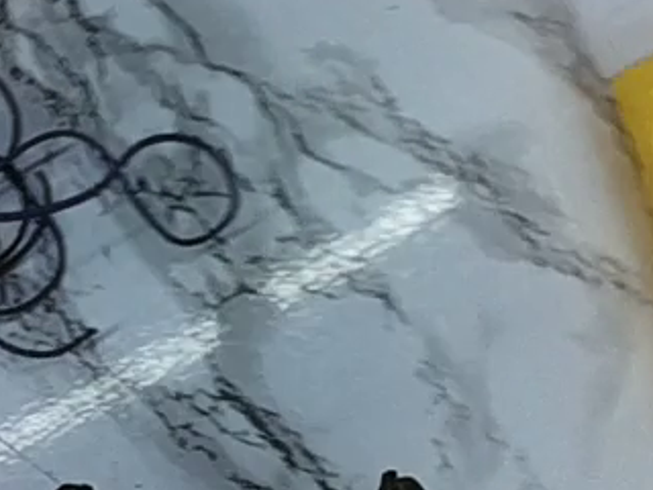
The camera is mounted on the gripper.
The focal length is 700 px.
(1) For this image, determine the depth of point x=84, y=3. Answer in centimeters.
Solution: Around 20.0 centimetres.
(2) At what distance from the camera does point x=639, y=317 appear in centimeters?
Solution: Around 20.8 centimetres.
(3) Checking: how far is point x=303, y=429 from my camera right now in centimeters?
Solution: Around 19.3 centimetres.
(4) Say how far point x=43, y=205 is from point x=411, y=37. Answer in centimeters.
Solution: Around 12.2 centimetres.
(5) depth of point x=43, y=205
Answer in centimeters.
Solution: Around 19.2 centimetres.
(6) Camera-to-point x=411, y=37 range in centimeters?
Solution: Around 21.0 centimetres.
(7) Estimate depth: point x=303, y=421. Answer in centimeters.
Solution: Around 19.3 centimetres.
